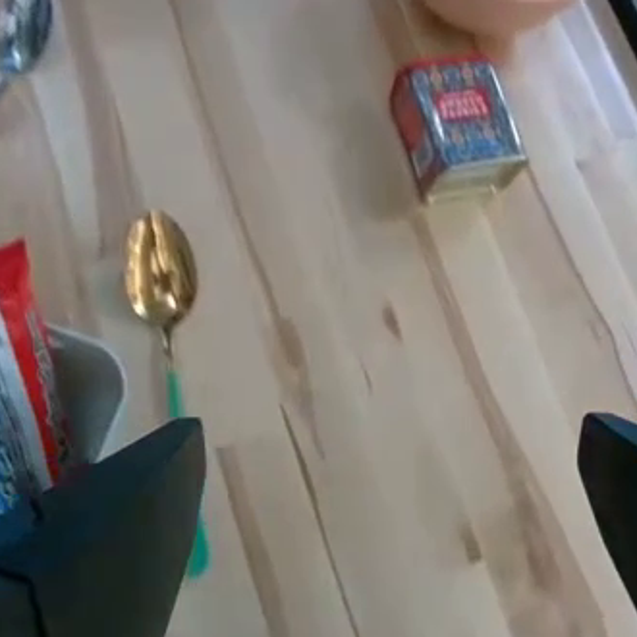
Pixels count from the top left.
### Is the green handle located at x=172, y=398 less than 5 in from where the fingers end?
no

### How far does the hand have to reach forward to get level with the gold spoon located at x=161, y=269? Use inches.
Approximately 9.9 in.

### sideways move needed to align with the gold spoon located at x=161, y=269? Use inches.
Just about 4.6 in left.

